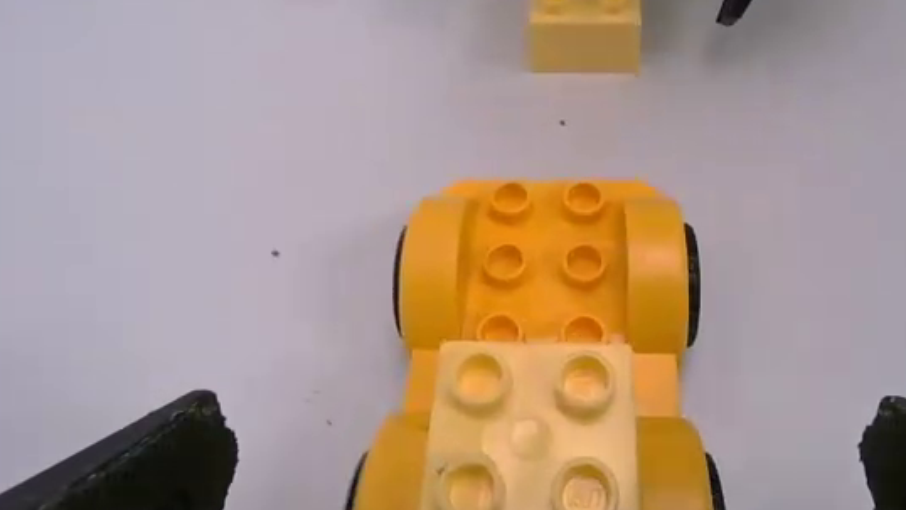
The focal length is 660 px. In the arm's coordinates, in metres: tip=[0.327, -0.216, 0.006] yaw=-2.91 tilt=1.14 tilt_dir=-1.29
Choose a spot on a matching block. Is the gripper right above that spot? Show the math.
Matching block: at (527, 458)
Going straight down, the gripper lands at: (547, 441)
Offset right in the image ≈ -0.004 m
Offset up in the image ≈ -0.002 m
Image right, in the arm's axes = (cos(yaw), sin(yaw)) = (cos(-2.91), sin(-2.91)) = (-0.973, -0.230)
Image up, in the arm's axes = (-sin(yaw), cos(yaw)) = (0.230, -0.973)
Move = offset right × image right + offset up × image up = -0.004 × (-0.973, -0.230) + (-0.002) × (0.230, -0.973) = (0.003, 0.003) m
Goal = tip + move = (0.327, -0.216) + (0.003, 0.003) = (0.330, -0.213) m
Length of the move = √(0.003² + 0.003²) = 0.004 m
Lined up (within 0.02 m)? 0.004 < 0.02, so yes
